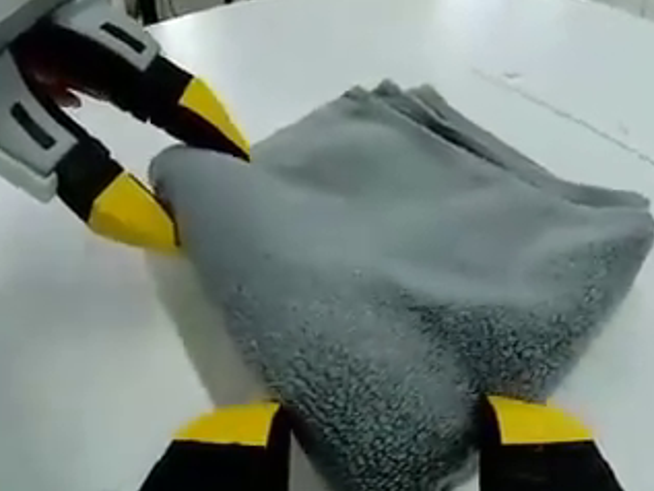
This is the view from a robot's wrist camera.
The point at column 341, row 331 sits 5.0 in from the camera.
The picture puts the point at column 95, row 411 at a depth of 6.2 in.
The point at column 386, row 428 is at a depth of 4.2 in.
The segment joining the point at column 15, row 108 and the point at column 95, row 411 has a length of 5.1 in.
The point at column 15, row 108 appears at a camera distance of 5.6 in.
